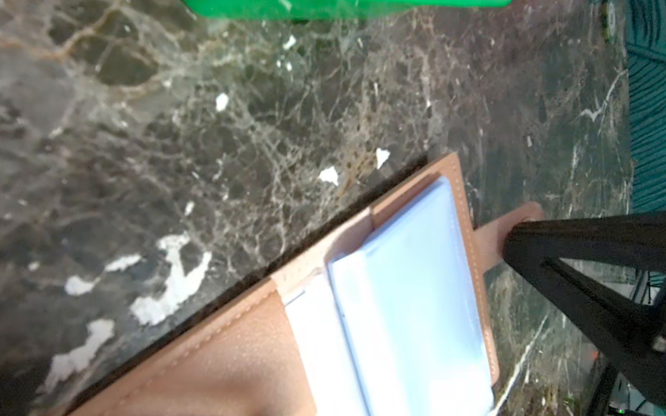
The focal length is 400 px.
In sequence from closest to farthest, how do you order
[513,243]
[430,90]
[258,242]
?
[258,242]
[430,90]
[513,243]

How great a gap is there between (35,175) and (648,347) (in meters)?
0.208

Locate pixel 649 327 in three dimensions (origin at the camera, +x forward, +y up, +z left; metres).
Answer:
(0.174, -0.045, -0.125)

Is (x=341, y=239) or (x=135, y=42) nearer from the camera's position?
(x=135, y=42)

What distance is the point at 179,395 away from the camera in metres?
0.082

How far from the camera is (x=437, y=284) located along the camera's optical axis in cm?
15.2

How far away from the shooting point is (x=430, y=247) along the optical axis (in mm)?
150

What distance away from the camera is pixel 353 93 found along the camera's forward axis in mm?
133

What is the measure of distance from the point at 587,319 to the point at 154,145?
18.4 centimetres

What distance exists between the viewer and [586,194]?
13.87 inches

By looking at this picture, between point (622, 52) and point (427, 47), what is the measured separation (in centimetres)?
39.5

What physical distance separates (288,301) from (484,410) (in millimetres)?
119

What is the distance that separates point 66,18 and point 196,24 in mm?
28

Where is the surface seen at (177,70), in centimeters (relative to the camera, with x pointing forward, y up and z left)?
(8.7, 2.9, 3.5)

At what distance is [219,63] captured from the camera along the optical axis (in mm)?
96

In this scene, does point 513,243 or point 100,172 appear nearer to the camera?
point 100,172

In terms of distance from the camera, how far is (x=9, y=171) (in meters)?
0.063

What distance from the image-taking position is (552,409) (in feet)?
0.950

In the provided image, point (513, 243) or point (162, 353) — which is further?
point (513, 243)

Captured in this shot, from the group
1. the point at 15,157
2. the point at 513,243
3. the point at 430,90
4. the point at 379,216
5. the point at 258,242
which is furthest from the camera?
the point at 513,243

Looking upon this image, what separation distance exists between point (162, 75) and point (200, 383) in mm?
65

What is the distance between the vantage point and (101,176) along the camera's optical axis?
7.5cm

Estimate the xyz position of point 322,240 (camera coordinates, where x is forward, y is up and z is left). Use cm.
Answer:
(11.6, -0.9, 0.4)
